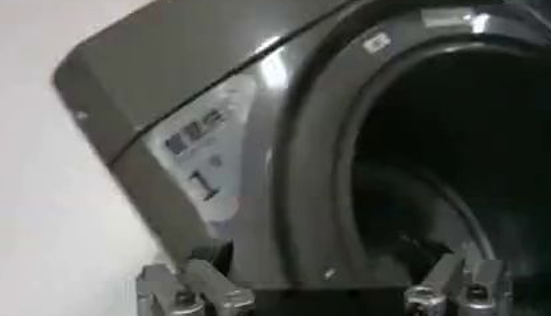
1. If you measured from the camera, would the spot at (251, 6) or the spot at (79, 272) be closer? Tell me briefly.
the spot at (251, 6)
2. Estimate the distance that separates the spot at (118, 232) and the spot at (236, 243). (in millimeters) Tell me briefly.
Best guess: 792 mm.
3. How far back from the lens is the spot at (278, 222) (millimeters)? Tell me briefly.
I'd say 412 mm.
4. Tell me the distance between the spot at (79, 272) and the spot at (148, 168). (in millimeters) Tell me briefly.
Straight line: 765 mm.
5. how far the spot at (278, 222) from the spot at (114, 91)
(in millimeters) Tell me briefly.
Roughly 211 mm in a straight line.
